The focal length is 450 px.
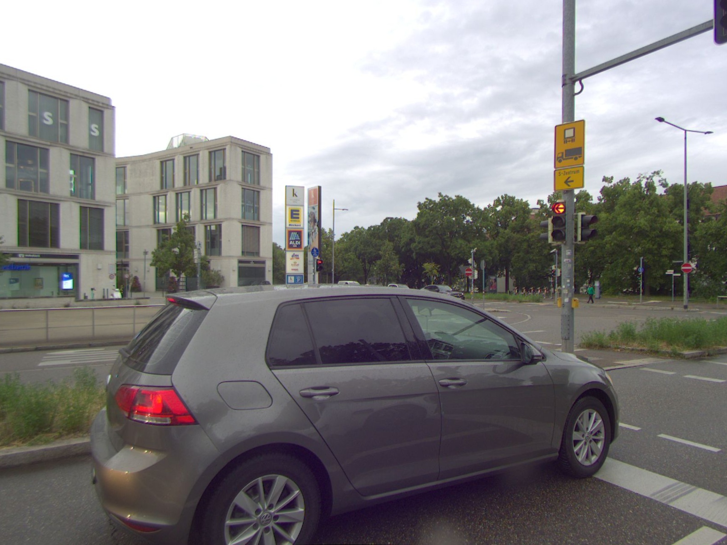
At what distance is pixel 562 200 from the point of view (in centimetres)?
5674

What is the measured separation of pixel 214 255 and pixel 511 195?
48.6 meters

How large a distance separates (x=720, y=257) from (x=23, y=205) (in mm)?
59782

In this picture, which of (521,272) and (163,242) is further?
(521,272)

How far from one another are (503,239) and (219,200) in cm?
3806

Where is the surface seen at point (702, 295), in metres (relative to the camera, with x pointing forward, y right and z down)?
(43.30, 31.99, 2.08)

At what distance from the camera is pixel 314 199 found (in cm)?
3942

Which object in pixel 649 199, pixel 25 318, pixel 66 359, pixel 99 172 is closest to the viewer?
pixel 66 359

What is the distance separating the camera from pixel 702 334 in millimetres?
10712

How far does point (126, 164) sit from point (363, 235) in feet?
118

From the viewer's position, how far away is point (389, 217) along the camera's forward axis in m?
71.9

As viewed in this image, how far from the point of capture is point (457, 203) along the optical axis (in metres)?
61.1

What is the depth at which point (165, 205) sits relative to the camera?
52.7m

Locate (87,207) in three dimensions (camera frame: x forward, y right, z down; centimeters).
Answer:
(3625, -2278, -515)

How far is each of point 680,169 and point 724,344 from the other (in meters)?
23.3

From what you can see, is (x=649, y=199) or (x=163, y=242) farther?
(x=649, y=199)

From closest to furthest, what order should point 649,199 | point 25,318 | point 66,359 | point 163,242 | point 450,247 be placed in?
point 66,359, point 25,318, point 163,242, point 649,199, point 450,247

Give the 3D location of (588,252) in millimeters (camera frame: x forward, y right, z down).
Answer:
(53951, 26658, -2310)

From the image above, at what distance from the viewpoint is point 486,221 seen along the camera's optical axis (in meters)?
61.4

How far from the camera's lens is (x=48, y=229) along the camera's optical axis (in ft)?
111

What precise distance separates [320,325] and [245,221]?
48809 mm

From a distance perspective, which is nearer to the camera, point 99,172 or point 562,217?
point 99,172

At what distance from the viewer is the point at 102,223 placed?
3693 cm
